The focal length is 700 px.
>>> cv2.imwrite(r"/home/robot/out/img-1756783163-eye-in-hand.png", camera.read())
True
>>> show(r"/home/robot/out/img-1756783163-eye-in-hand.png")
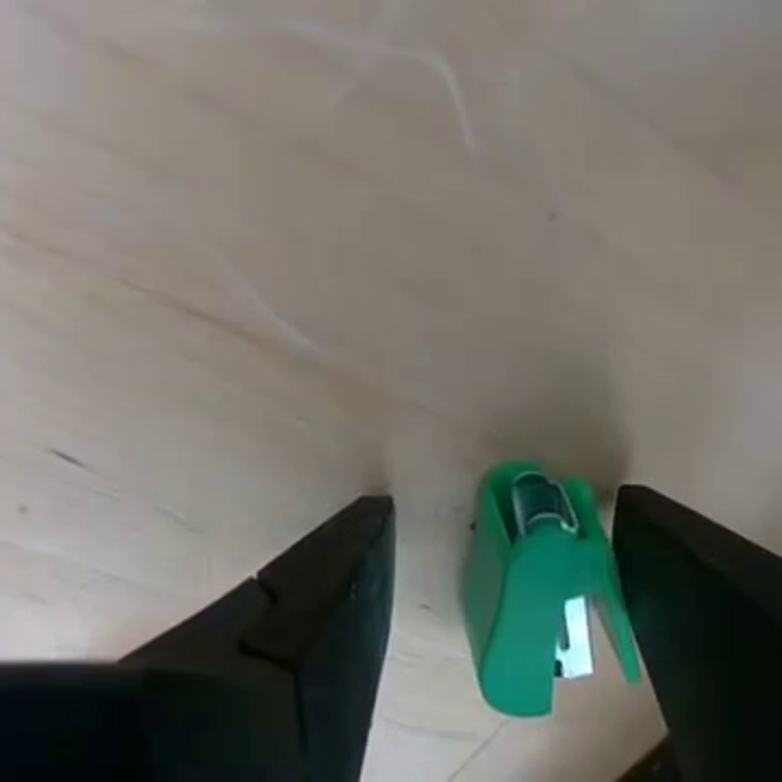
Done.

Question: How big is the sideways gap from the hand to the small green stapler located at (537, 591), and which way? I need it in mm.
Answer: Right: 4mm

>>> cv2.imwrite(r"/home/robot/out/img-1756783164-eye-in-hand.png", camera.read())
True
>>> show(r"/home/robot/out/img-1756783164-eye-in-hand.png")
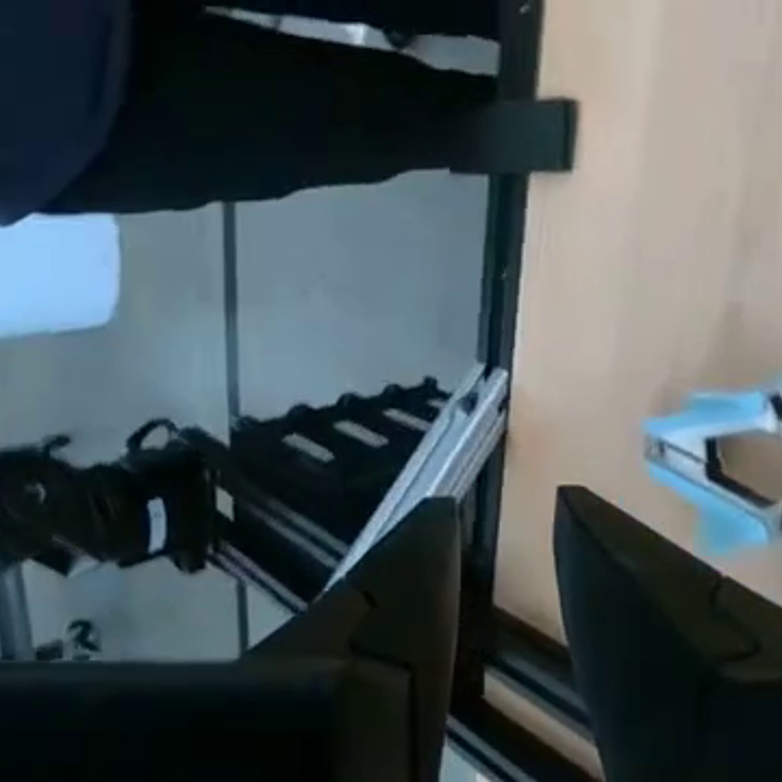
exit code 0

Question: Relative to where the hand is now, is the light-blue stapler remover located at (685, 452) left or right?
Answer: Right

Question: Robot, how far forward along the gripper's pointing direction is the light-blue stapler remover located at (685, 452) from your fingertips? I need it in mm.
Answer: 106mm

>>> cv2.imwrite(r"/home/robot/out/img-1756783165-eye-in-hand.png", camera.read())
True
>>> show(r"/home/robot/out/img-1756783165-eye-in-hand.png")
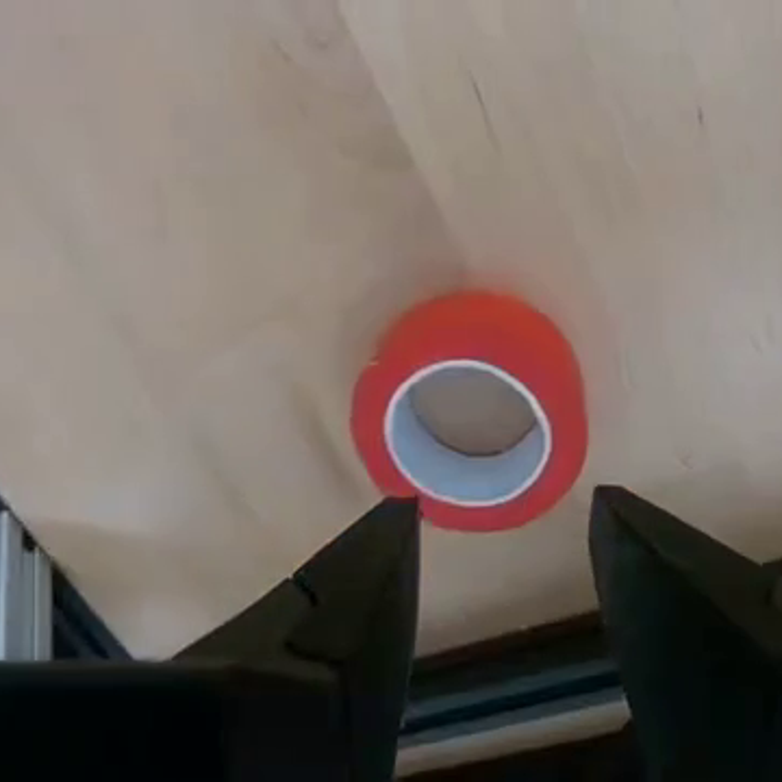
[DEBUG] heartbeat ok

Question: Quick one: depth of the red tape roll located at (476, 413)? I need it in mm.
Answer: 193mm

